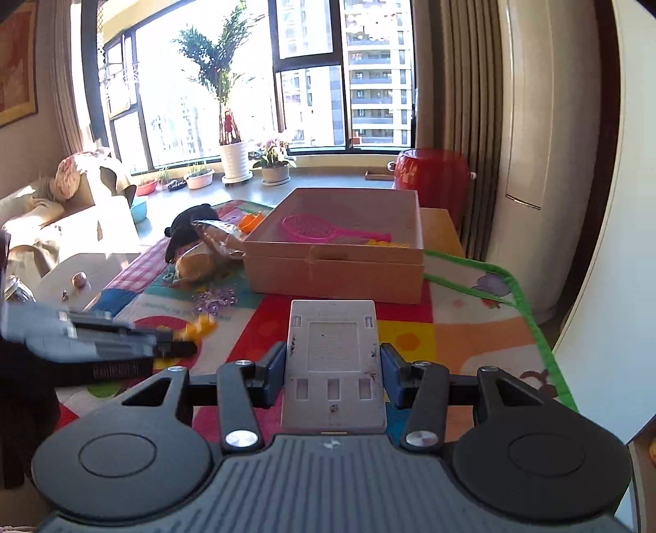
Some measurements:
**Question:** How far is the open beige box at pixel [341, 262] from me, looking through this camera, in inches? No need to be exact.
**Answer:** about 13 in

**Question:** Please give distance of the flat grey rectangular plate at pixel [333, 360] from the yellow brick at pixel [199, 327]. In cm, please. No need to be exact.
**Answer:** about 24 cm

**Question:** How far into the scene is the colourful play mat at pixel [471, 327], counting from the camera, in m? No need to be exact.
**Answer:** about 0.29 m

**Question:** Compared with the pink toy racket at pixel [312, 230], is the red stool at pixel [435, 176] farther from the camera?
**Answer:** yes

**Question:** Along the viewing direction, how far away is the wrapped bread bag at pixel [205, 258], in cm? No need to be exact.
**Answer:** about 39 cm

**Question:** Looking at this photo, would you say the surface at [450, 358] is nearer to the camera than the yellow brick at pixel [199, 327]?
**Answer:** yes

